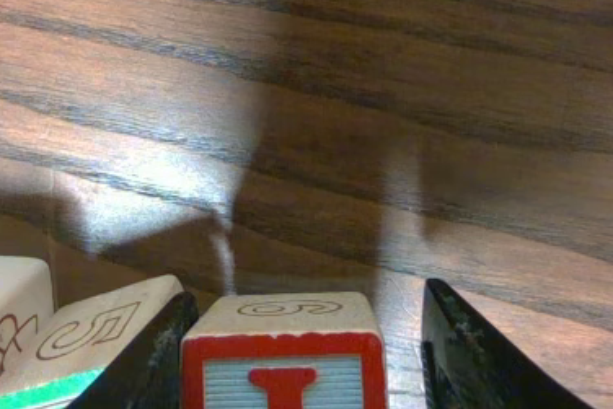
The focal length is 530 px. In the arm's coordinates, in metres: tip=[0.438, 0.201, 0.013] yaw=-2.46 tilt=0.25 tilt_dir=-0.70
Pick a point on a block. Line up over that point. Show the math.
Block: pixel (282, 362)
Spot straight below the gripper: (296, 333)
Error right in the image ≈ -0.001 m
Error up in the image ≈ 0.006 m (measured parallel to the ground, though from here the point appears below the landing spot)
Image right, in the arm's axes = (cos(yaw), sin(yaw)) = (cos(-2.46), sin(-2.46)) = (-0.777, -0.630)
Image up, in the arm's axes = (-sin(yaw), cos(yaw)) = (0.630, -0.777)
Move = error right × image right + error up × image up = -0.001 × (-0.777, -0.630) + 0.006 × (0.630, -0.777) = (0.005, -0.004) m
Goal = tip + move = (0.438, 0.201) + (0.005, -0.004) = (0.443, 0.197) m
Distance to move = √(0.005² + (-0.004)²) = 0.006 m
Lined up before the move (within 0.02 m)? 0.006 < 0.02, so yes
